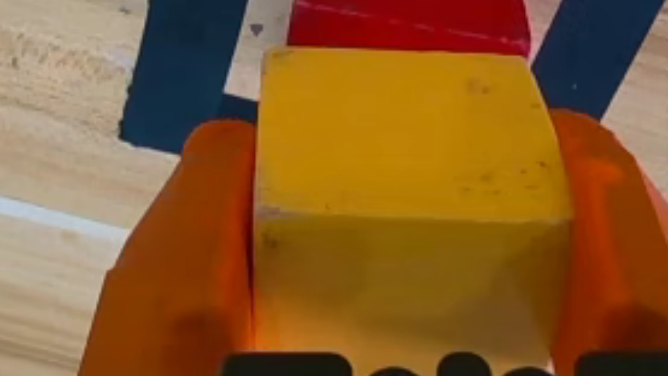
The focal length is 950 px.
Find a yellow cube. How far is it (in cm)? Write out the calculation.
Location: (413, 201)
Endpoints: (256, 212), (570, 223)
Size in the image = √((570 - 256)² + (223 - 212)²) = 314 px
Actual size ≈ 4.1 cm
Depth = focal length × actual size / size in the image = 950 × 4.1 / 314 = 12.4 cm
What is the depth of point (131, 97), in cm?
21.2
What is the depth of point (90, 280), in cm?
24.3
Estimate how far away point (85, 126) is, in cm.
21.7
